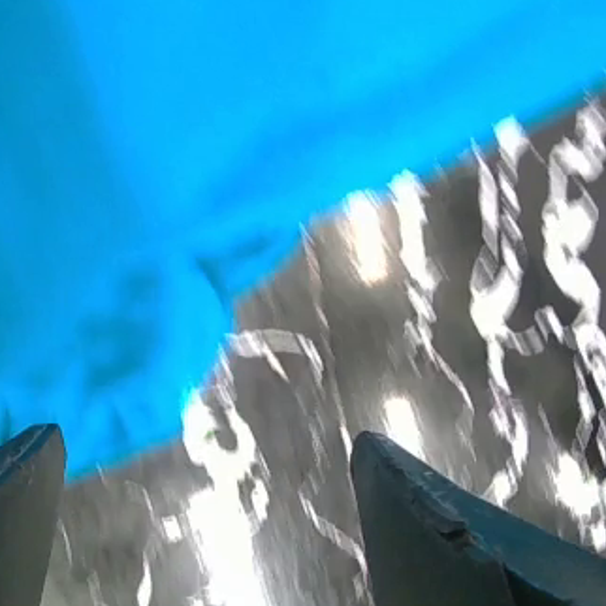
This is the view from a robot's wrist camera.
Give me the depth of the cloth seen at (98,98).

21.5 centimeters

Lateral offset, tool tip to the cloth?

3.4 centimeters to the left

